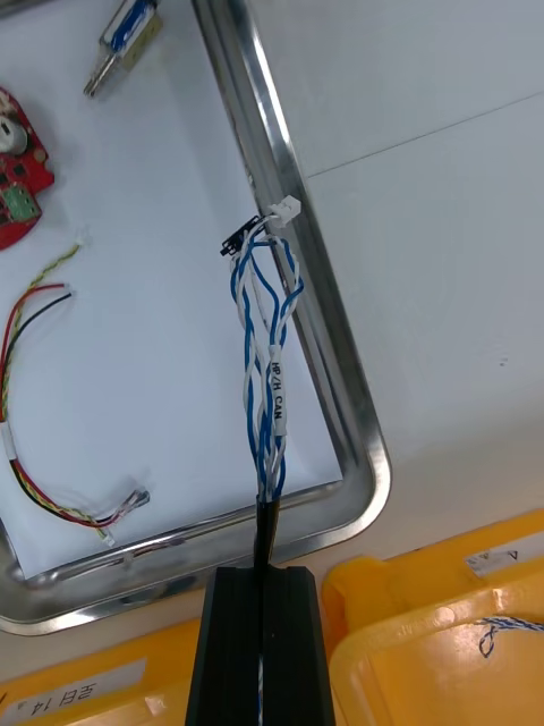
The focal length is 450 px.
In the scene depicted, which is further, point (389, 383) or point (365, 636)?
point (389, 383)

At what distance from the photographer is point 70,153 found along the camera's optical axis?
0.239 metres

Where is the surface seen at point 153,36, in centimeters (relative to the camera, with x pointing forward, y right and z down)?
(22.9, -5.6, -16.9)

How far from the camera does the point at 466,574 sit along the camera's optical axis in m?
0.248

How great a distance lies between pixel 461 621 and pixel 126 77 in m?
0.330

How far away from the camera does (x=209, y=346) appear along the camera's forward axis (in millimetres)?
261

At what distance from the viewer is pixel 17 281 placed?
251 millimetres

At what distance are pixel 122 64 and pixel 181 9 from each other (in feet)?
0.140

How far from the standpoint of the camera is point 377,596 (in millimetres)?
251

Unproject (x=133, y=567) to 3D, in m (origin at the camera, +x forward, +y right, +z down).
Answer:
(0.276, -0.080, 0.127)

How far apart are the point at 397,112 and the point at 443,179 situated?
0.146 feet

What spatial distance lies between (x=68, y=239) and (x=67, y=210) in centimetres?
1.6

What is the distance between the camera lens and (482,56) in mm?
237

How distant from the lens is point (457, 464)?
279mm

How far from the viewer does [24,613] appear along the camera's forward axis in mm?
263

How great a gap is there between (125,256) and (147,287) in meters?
0.021

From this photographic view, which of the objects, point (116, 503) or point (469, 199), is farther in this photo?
point (116, 503)

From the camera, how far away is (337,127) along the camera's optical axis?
0.795ft

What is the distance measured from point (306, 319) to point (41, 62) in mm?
195

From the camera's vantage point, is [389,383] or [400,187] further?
[389,383]

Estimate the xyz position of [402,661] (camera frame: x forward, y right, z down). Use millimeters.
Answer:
(301, 96, 204)
